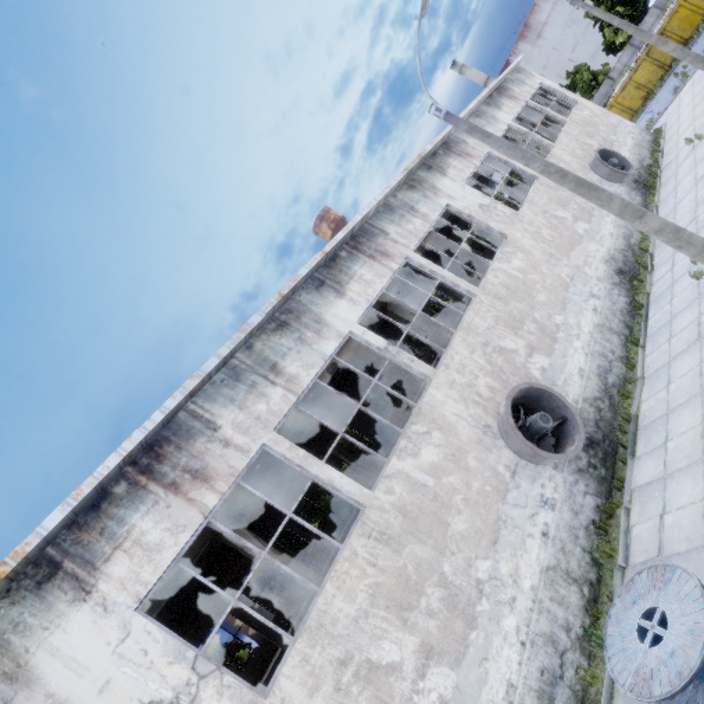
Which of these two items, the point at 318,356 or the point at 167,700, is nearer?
the point at 167,700

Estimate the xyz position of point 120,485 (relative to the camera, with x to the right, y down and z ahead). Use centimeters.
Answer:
(-443, 256, 850)

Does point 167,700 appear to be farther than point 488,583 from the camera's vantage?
No

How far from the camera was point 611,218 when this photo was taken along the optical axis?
20032mm

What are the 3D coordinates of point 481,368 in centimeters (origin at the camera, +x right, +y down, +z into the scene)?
(369, 49, 1259)

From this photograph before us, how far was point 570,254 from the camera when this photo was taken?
1737 centimetres

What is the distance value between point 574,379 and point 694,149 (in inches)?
588

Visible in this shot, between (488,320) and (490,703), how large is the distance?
9.76 metres

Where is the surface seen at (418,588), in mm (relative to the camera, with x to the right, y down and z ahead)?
(1332, 4708, 8633)

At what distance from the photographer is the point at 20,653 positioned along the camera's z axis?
6.73 meters

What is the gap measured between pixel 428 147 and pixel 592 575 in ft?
53.7

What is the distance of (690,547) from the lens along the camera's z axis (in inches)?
311

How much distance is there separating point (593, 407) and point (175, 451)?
11.3m

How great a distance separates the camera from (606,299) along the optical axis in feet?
53.1

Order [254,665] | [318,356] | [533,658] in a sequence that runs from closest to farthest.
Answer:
[533,658], [318,356], [254,665]

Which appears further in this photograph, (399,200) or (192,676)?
(399,200)

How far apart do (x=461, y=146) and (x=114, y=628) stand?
69.6 feet

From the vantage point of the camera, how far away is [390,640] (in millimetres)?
7964

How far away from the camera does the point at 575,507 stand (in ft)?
34.8

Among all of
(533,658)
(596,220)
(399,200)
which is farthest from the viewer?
(596,220)

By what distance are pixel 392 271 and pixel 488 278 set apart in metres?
3.51

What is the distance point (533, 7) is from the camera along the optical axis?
6712 cm

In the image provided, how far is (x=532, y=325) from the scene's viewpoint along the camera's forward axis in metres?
14.3
